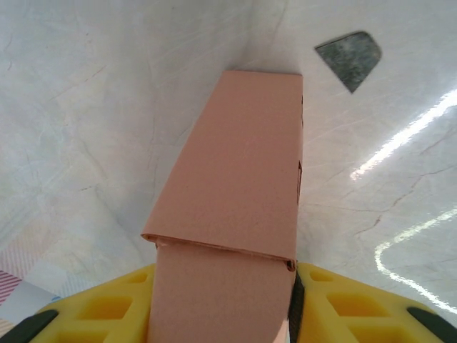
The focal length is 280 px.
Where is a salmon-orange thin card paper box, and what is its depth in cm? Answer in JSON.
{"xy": [224, 212], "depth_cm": 7.6}
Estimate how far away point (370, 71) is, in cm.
12.6
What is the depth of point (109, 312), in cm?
7.1
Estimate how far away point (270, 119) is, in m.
0.106
